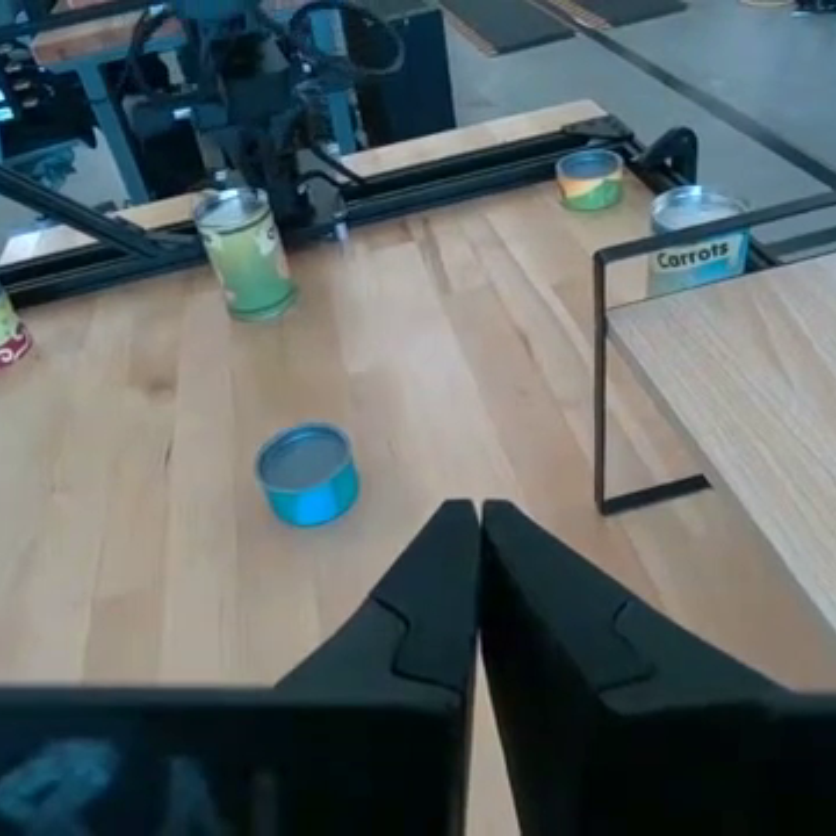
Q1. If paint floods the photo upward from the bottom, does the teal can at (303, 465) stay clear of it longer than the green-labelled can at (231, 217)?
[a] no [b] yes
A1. [a] no

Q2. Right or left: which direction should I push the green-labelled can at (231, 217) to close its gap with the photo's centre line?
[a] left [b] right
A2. [b] right

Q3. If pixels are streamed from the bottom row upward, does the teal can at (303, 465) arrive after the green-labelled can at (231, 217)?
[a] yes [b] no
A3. [b] no

